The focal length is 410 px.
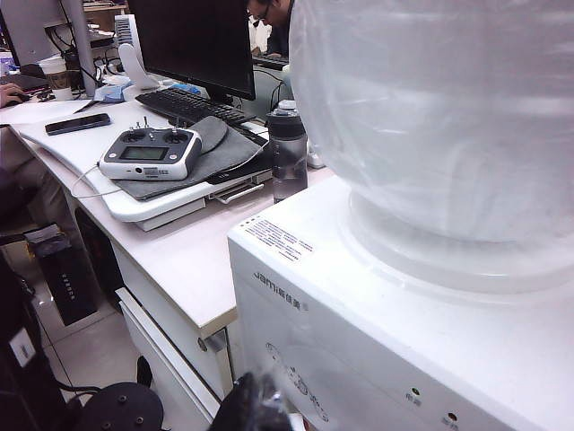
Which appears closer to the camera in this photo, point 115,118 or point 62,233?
point 115,118

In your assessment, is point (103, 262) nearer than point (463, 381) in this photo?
No

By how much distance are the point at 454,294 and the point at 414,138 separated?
123mm

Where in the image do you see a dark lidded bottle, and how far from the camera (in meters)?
(289, 153), 0.747 meters

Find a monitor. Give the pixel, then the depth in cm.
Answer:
[190, 40], 107.1 cm

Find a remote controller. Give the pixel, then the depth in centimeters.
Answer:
(150, 153), 79.5 centimeters

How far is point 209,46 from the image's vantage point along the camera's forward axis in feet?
3.33

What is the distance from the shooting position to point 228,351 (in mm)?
604

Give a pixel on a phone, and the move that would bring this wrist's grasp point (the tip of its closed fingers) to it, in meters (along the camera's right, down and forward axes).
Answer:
[77, 122], offset (-0.591, -0.293, 1.050)

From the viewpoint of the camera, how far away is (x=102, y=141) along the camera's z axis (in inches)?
41.23

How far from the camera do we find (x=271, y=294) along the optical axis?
0.34 metres

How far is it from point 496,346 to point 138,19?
1.34 m

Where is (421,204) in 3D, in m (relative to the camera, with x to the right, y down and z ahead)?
(0.079, -0.006, 0.249)

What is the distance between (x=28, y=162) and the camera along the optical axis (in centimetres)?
156.3

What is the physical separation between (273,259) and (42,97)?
1.73m

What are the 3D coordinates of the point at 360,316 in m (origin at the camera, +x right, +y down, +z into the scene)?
(0.046, 0.068, 0.273)

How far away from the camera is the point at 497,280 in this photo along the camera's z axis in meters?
0.28

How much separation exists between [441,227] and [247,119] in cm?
83.9

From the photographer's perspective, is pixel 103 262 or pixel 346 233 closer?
pixel 346 233

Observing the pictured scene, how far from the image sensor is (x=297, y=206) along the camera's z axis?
1.297 ft

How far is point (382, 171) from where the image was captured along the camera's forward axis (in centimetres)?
24.1

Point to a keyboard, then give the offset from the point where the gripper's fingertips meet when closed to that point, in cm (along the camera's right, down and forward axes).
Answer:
(189, 105), offset (-28.3, -34.6, 106.7)
